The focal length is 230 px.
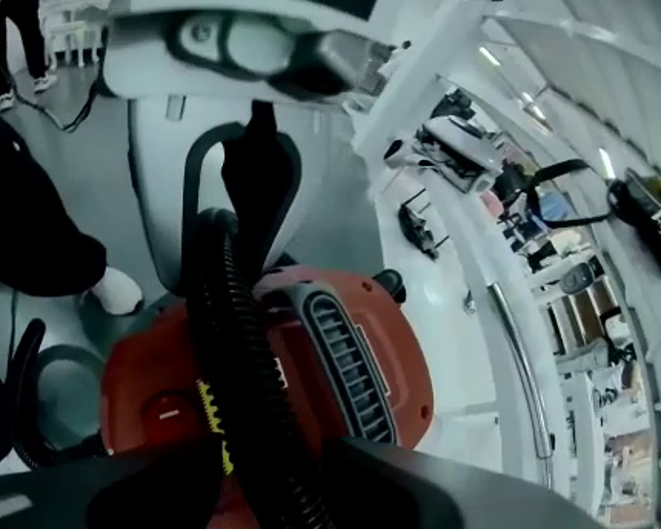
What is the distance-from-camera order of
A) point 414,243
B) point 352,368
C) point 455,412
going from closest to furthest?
point 352,368 → point 455,412 → point 414,243

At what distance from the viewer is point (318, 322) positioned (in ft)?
0.43

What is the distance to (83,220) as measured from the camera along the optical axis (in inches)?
19.20

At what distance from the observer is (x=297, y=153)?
4.71 inches

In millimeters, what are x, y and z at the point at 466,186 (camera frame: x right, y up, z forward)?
(636, 375, 1076)

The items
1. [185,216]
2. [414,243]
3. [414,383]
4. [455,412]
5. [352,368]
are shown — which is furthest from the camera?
[414,243]

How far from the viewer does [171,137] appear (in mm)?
75

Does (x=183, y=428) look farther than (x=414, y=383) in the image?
No

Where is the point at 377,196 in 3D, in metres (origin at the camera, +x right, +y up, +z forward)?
(0.315, 0.455, 1.601)

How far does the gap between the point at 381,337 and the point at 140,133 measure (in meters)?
0.20

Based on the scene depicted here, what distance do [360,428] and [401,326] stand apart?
11.6 centimetres

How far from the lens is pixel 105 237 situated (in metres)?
0.50

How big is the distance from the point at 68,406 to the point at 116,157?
0.95 meters

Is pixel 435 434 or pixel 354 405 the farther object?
pixel 435 434

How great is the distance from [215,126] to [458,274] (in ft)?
6.75

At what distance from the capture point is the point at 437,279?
1.48 meters

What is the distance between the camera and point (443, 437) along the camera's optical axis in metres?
0.81

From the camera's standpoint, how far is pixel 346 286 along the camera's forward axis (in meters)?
0.21

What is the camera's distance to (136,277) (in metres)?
0.48

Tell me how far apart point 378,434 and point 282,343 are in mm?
83

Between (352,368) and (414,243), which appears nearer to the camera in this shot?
(352,368)

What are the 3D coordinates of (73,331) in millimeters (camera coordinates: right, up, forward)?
(-599, -123, 321)

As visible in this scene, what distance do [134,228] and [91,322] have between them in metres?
0.33
